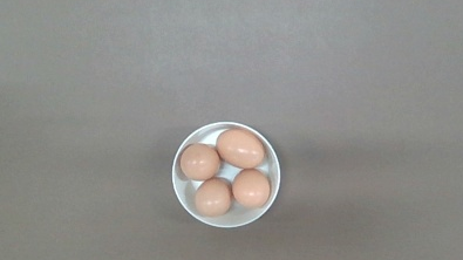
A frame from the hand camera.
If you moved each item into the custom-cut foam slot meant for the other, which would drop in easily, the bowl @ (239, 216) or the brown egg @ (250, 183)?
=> The brown egg
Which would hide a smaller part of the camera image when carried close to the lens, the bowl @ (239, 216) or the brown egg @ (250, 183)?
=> The brown egg
